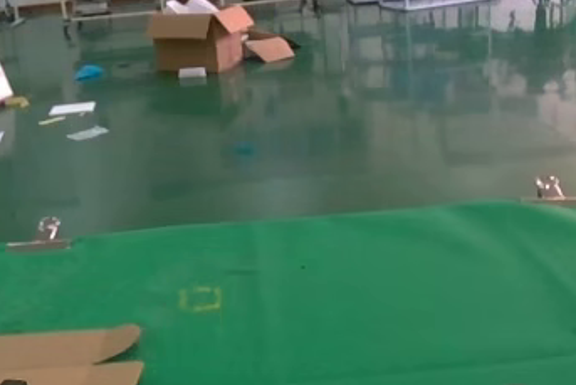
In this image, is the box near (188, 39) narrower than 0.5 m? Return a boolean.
True
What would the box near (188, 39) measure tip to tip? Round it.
0.6 m
